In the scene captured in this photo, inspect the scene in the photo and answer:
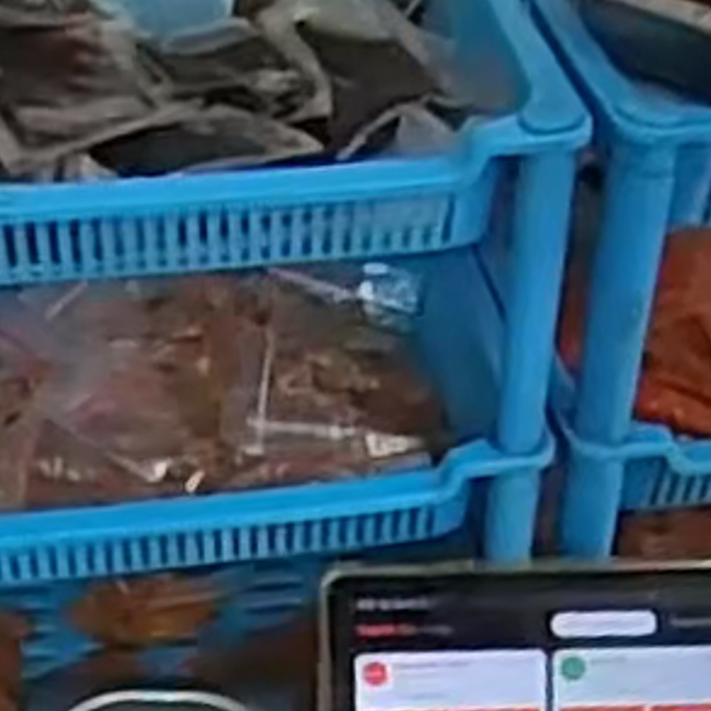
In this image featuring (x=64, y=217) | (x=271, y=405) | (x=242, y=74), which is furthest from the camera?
(x=271, y=405)

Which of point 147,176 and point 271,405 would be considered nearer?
point 147,176

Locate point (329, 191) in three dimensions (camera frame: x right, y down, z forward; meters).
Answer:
(-0.008, -0.055, 0.567)

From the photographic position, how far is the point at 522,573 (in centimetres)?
64.7

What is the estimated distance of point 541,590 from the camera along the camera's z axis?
648 millimetres

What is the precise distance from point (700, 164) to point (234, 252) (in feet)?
0.542

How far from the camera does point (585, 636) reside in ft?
2.128

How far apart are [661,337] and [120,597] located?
11.00 inches

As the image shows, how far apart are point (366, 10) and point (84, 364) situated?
182mm

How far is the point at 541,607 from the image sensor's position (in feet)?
2.126

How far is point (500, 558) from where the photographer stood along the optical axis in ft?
2.164

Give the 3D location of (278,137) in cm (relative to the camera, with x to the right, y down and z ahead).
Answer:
(-2.7, -7.7, 60.1)

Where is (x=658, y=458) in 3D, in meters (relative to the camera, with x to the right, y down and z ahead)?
(0.118, 0.040, 0.651)

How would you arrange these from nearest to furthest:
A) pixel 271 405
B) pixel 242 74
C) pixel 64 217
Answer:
pixel 64 217
pixel 242 74
pixel 271 405

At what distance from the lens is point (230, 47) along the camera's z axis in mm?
645

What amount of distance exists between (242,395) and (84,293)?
0.278ft

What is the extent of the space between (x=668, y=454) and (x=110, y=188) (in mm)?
237

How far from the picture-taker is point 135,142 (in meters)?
0.597

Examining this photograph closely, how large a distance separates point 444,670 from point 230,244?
192 mm

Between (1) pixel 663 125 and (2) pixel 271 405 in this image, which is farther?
(2) pixel 271 405

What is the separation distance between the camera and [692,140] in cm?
56.4

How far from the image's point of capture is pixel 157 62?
0.638 m
